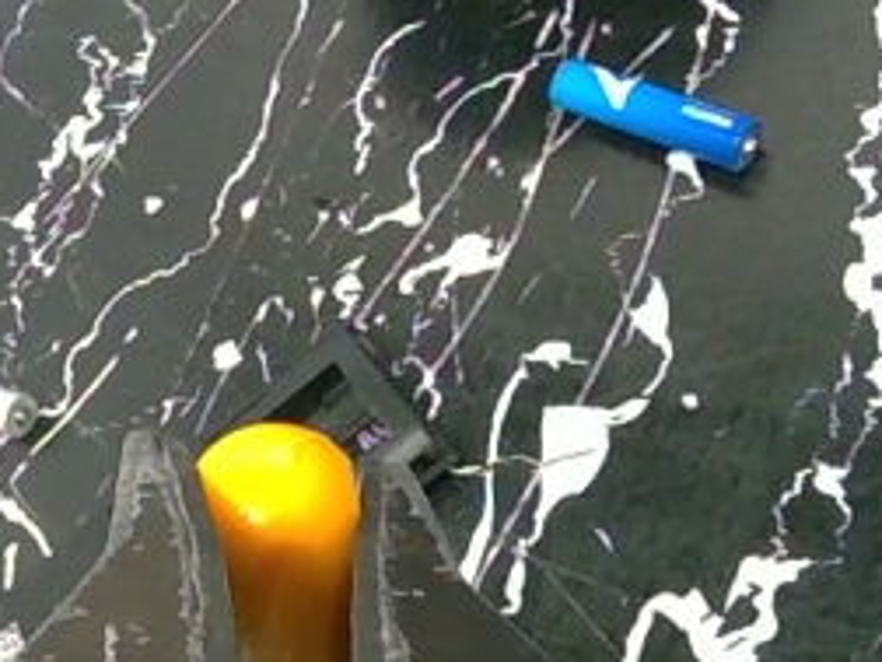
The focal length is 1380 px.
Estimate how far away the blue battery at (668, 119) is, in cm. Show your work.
Actual size ≈ 4.4 cm
Edge pixels: (550, 80), (756, 149)
Size in the image = √((756 − 550)² + (149 − 80)²) = 217 px
Distance from the camera = focal length × actual size ÷ size in the image = 1380 × 4.4 ÷ 217 = 28.0 cm
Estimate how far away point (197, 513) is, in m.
0.120
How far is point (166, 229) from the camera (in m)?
0.317
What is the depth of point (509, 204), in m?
0.281
